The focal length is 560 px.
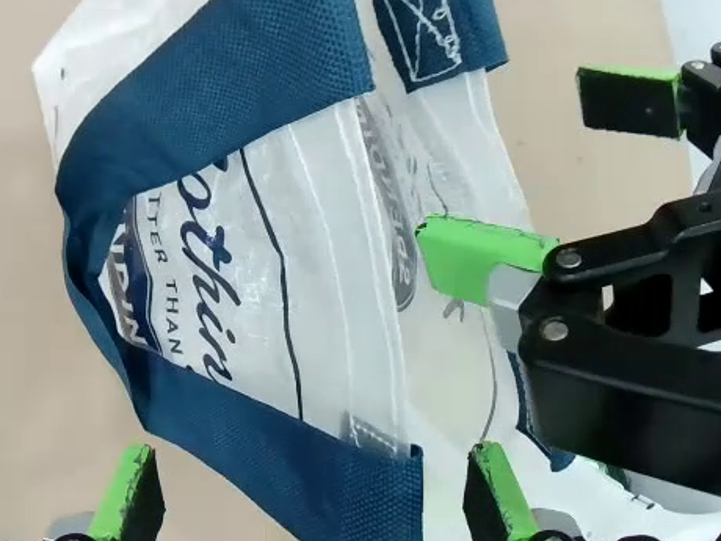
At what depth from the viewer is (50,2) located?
33.5cm

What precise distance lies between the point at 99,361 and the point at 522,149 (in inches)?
16.67

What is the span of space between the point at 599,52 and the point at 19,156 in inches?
22.85

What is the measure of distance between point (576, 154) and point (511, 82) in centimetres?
11.3

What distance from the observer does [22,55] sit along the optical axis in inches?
13.11

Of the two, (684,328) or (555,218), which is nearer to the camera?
(684,328)

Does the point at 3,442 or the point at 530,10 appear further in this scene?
the point at 530,10

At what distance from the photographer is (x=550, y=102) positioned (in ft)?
1.777

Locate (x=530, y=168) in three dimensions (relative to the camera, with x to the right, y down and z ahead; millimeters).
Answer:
(168, -102, 537)

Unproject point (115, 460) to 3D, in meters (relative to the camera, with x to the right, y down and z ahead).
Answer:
(-0.192, 0.147, 0.397)

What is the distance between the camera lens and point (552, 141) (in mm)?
547

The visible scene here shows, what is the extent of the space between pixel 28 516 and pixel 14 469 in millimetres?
43

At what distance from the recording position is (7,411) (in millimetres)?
353

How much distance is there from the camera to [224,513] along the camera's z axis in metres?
0.447

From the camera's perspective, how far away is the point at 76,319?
37.4cm

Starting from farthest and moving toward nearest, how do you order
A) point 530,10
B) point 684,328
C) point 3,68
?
point 530,10 > point 3,68 > point 684,328

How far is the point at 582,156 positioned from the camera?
57.2 cm

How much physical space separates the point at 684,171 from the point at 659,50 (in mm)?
166

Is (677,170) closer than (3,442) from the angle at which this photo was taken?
No

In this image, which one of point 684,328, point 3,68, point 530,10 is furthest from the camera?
point 530,10

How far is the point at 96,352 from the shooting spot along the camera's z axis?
0.383 m

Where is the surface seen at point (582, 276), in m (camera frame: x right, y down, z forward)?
(0.046, 0.001, 0.112)

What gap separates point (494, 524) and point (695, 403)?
0.170ft
